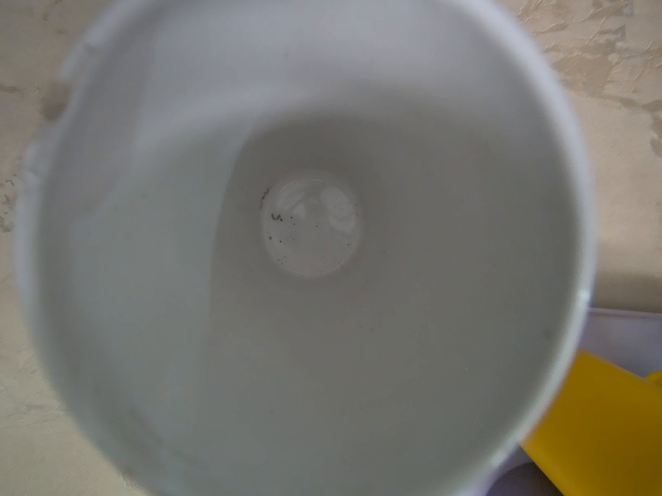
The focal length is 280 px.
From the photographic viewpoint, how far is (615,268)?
8.61 inches

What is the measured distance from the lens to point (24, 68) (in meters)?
0.17

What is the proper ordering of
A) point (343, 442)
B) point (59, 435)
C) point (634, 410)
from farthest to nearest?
point (59, 435) > point (634, 410) > point (343, 442)

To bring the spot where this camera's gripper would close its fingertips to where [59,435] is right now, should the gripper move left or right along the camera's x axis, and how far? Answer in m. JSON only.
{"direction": "left", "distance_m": 0.201}

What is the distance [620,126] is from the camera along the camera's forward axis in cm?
20.8

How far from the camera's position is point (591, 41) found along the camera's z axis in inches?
7.89

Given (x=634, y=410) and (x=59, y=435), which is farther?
(x=59, y=435)

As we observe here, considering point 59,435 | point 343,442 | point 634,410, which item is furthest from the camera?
point 59,435

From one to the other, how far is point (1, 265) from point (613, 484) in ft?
1.27

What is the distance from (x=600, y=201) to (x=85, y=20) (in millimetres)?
381

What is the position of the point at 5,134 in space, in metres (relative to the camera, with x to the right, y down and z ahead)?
(-0.229, -0.075, 0.178)

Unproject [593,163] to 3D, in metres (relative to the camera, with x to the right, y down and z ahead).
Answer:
(0.187, -0.057, 0.209)

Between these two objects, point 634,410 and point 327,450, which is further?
point 634,410

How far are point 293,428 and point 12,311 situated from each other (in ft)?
0.83

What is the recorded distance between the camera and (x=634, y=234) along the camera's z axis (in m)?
0.22

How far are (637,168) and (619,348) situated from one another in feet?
0.40

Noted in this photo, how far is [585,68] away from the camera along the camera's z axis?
7.95 inches

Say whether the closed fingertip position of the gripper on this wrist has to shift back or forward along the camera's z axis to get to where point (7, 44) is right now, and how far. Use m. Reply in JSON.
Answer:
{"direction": "forward", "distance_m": 0.077}

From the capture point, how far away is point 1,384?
0.20m

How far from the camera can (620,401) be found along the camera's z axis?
16.4 centimetres

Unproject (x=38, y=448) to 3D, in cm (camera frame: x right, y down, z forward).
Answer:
(-22.5, 14.5, 20.3)

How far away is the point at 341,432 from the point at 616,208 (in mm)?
266

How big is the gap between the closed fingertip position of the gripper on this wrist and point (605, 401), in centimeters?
17.7

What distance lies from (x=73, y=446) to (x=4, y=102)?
24.2 cm

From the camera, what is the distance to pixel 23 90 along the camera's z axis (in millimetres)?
176

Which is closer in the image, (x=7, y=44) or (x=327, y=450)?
(x=327, y=450)

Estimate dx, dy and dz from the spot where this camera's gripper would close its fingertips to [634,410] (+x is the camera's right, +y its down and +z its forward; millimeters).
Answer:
(164, 31, 63)
